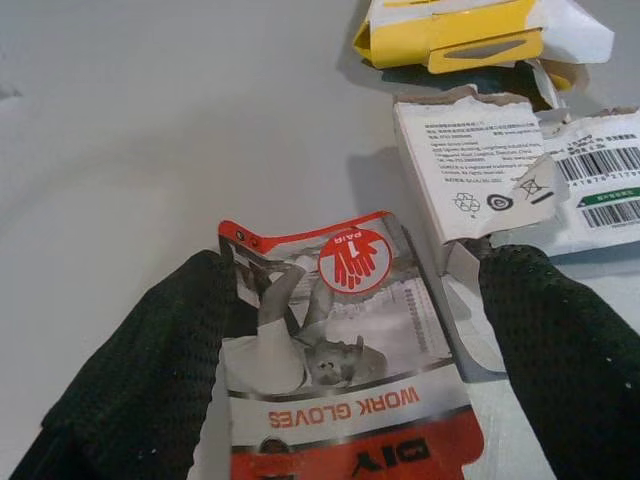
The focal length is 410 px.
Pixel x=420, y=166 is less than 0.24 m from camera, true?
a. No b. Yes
b.
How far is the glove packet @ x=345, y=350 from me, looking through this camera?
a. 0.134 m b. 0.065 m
a.
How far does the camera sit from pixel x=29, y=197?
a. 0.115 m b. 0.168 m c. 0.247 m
b.
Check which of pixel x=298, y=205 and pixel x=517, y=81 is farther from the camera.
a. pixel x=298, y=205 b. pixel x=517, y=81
b.
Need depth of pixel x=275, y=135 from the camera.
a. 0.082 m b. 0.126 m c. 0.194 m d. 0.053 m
c.
